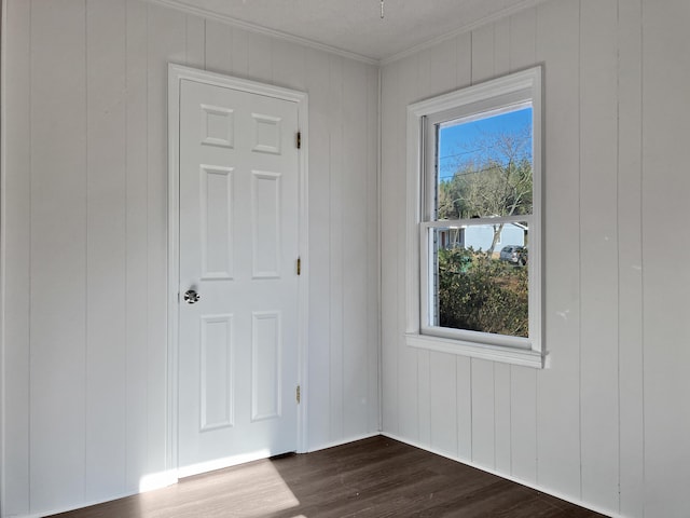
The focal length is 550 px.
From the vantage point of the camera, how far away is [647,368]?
247 centimetres

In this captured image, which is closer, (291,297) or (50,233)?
(50,233)

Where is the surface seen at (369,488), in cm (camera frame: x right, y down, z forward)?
(13, 123, 293)

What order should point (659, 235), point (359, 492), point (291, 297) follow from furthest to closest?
1. point (291, 297)
2. point (359, 492)
3. point (659, 235)

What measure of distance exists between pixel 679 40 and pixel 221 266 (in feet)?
8.25

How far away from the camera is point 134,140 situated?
2891 millimetres

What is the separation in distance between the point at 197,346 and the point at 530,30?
2527mm

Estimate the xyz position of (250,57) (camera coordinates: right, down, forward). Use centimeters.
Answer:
(-57, -122, 331)

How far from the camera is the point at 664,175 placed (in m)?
2.41

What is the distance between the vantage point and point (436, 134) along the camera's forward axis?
3.61 metres

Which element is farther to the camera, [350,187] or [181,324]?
[350,187]

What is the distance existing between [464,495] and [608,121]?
2.00 meters

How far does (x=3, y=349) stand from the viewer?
8.32ft

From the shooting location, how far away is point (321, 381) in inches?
143

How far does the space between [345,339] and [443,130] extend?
154 cm

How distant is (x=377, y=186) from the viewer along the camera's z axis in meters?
3.94

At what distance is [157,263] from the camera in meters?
2.96

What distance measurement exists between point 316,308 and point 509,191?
1416mm

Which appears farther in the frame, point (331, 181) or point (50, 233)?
point (331, 181)

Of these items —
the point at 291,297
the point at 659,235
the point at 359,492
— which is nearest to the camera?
the point at 659,235

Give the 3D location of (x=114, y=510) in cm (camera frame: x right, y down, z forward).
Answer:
(-112, 123, 266)

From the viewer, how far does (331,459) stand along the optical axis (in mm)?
3383

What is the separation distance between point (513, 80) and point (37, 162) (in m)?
2.50
